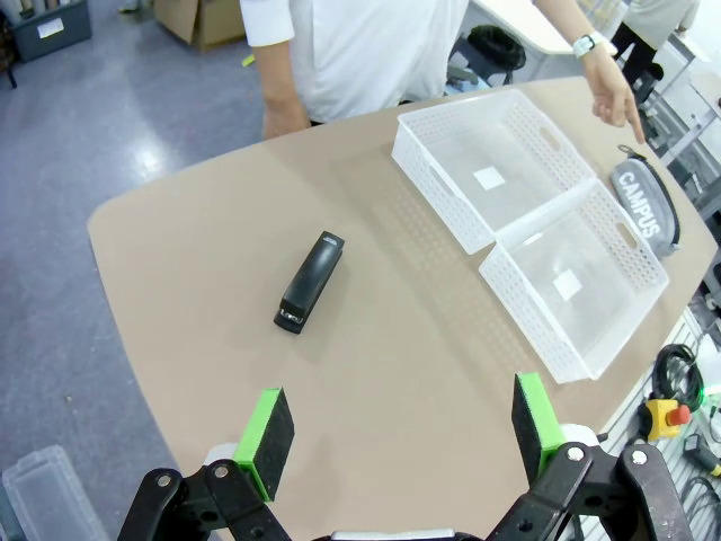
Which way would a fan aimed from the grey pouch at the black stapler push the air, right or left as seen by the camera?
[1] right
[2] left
2
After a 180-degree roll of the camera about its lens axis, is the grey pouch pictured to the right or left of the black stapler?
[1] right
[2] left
2
